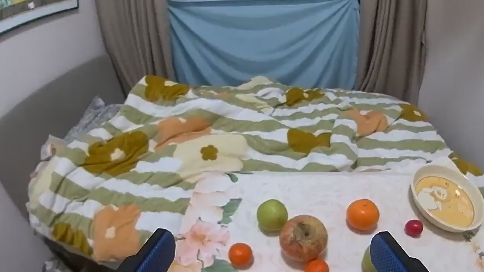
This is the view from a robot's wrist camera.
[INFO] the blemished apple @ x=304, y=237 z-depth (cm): 32.1
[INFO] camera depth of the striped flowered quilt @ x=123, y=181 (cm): 76.4
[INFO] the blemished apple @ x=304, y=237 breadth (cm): 6.9
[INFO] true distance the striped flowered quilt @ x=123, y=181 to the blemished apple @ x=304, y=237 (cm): 76.0
